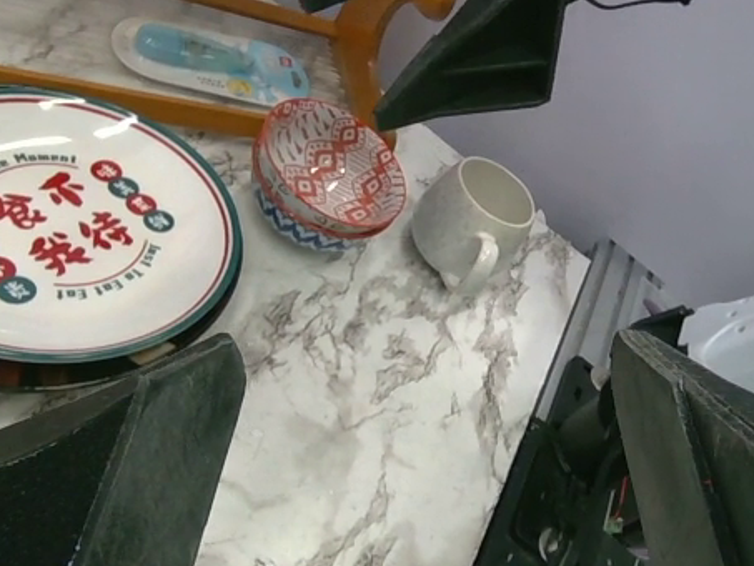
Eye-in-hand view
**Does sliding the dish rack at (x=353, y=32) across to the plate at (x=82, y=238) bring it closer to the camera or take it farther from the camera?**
Closer

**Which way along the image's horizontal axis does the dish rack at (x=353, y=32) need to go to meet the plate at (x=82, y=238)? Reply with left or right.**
Left

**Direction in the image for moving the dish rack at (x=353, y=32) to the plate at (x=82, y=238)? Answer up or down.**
Down

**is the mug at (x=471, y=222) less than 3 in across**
No

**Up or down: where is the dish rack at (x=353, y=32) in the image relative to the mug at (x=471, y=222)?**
Up

